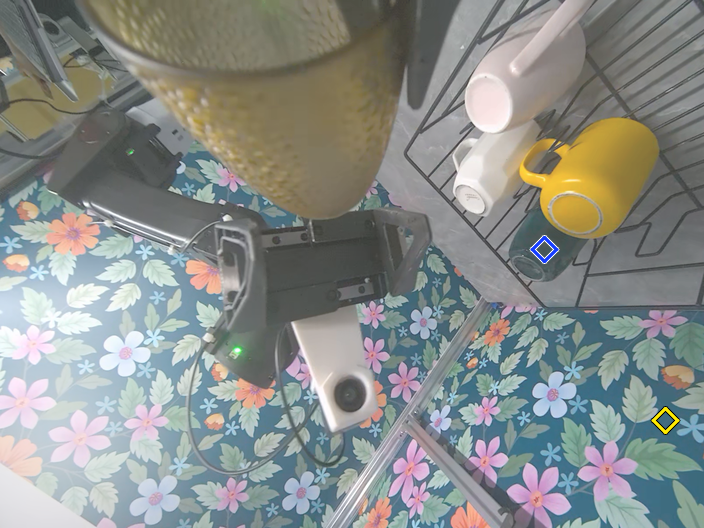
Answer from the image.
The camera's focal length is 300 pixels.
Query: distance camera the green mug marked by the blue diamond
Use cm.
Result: 33.4 cm or so.
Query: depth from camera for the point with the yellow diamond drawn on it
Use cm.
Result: Somewhere near 33.3 cm.
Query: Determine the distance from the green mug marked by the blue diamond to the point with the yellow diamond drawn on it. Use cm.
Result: About 27.3 cm apart.
